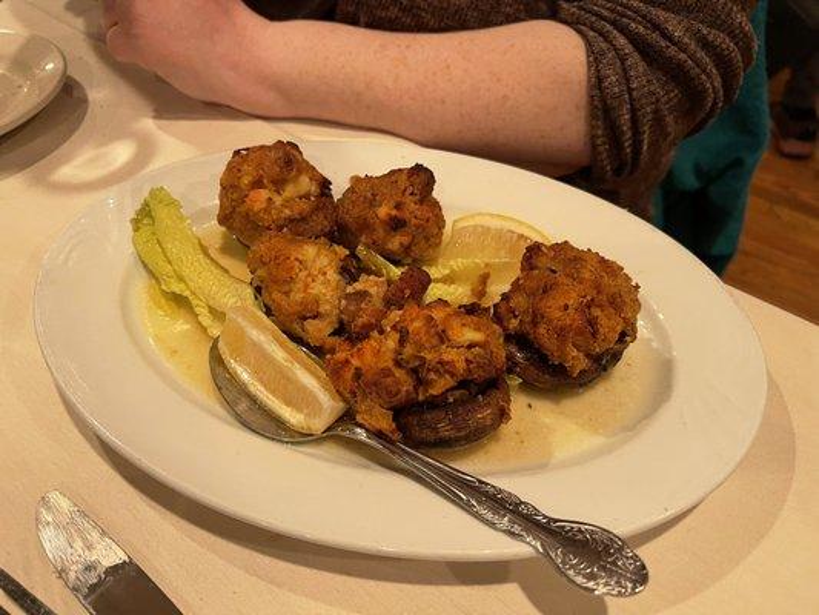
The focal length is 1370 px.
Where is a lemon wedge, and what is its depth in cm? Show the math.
Position in the image: (278, 372)
Edge pixels: (226, 319), (329, 425)
Size in the image = sqrt((329 - 226)^2 + (425 - 319)^2) = 148 px
Physical size: about 6.0 cm
Distance = focal length * physical size / size in the image = 1370 * 6.0 / 148 = 55.5 cm
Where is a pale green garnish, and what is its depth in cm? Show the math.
Position in the image: (185, 260)
Edge pixels: (142, 203), (223, 320)
Size in the image = sqrt((223 - 142)^2 + (320 - 203)^2) = 142 px
Physical size: about 6.5 cm
Distance = focal length * physical size / size in the image = 1370 * 6.5 / 142 = 62.7 cm
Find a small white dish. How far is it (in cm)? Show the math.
Position in the image: (372, 491)
Edge pixels: (40, 343), (759, 398)
Size in the image = sqrt((759 - 40)^2 + (398 - 343)^2) = 721 px
Physical size: about 28.9 cm
Distance = focal length * physical size / size in the image = 1370 * 28.9 / 721 = 54.9 cm
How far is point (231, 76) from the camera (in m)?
0.762
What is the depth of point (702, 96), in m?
0.741
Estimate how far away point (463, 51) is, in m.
0.754
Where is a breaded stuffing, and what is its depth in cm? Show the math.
Position in the image: (415, 360)
Edge pixels: (337, 389), (500, 329)
Size in the image = sqrt((500 - 337)^2 + (389 - 329)^2) = 174 px
Physical size: about 6.9 cm
Distance = focal length * physical size / size in the image = 1370 * 6.9 / 174 = 54.3 cm
